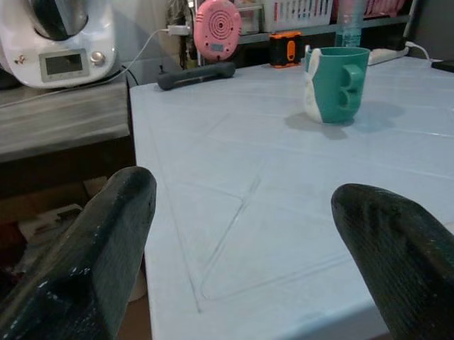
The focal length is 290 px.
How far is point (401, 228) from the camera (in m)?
0.069
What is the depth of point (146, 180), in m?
0.094
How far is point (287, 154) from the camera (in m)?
0.350
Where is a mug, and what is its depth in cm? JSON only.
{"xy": [335, 69], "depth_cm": 36.5}
